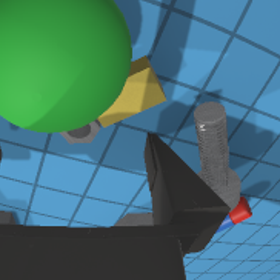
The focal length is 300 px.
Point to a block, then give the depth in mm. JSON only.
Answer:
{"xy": [136, 93], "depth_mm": 133}

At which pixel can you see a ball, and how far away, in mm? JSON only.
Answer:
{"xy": [51, 53], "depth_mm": 72}

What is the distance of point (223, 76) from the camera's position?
0.146 m

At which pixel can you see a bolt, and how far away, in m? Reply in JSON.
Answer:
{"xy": [216, 153], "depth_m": 0.149}

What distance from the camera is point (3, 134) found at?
6.17 inches

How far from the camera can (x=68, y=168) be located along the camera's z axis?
7.05 inches

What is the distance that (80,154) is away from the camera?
172 mm

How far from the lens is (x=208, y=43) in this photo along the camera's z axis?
0.436 ft
